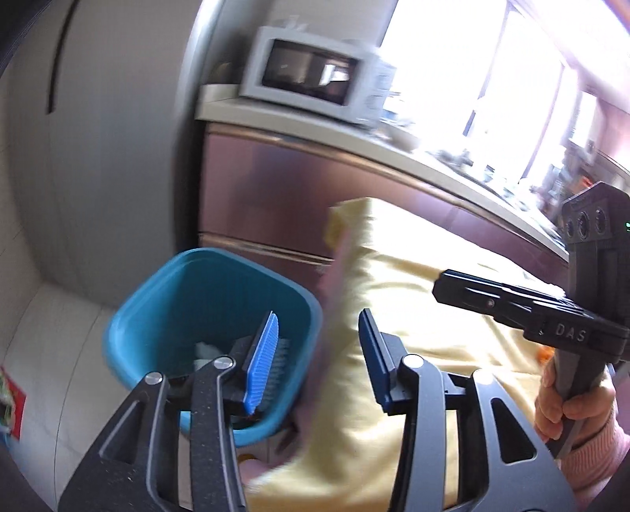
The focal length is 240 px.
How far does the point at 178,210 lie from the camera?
1.781ft

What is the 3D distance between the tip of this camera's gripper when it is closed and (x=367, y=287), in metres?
0.123

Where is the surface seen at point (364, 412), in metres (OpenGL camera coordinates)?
(0.031, -0.107, -0.137)

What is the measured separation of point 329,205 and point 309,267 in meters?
0.208

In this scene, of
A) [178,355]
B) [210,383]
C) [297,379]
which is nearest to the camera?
[210,383]

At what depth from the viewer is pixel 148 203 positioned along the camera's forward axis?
18.59 inches

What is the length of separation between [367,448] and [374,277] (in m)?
0.173

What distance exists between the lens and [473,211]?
0.649 m

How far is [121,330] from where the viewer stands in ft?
0.564

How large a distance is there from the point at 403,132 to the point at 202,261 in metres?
0.672

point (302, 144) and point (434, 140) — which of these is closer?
point (302, 144)

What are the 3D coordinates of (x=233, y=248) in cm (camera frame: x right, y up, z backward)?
(-24.3, 1.8, -67.3)

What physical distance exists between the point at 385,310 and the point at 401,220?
0.225 meters

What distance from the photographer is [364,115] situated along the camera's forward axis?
65.6 centimetres

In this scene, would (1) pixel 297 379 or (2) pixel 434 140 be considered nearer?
(1) pixel 297 379

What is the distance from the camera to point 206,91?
0.410 meters

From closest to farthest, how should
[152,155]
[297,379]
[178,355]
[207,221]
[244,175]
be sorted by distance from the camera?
[297,379] < [178,355] < [152,155] < [244,175] < [207,221]

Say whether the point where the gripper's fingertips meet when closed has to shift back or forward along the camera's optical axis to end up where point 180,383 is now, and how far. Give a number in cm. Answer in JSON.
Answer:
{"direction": "back", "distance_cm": 6.1}

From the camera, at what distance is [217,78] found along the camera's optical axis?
18.50 inches

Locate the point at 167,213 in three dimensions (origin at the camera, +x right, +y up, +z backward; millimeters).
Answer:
(-360, 100, -496)

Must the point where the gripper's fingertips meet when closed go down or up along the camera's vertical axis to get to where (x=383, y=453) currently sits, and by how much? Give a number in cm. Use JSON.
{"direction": "down", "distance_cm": 9.0}

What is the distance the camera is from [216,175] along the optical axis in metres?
0.547

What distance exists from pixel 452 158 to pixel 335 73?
2.553 feet

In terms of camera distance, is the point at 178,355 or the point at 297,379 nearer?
the point at 297,379

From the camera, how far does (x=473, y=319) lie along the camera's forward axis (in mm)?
251

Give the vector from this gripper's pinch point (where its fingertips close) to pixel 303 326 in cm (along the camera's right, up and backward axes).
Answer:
(-1.6, -4.7, -13.7)

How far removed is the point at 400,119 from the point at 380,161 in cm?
55.5
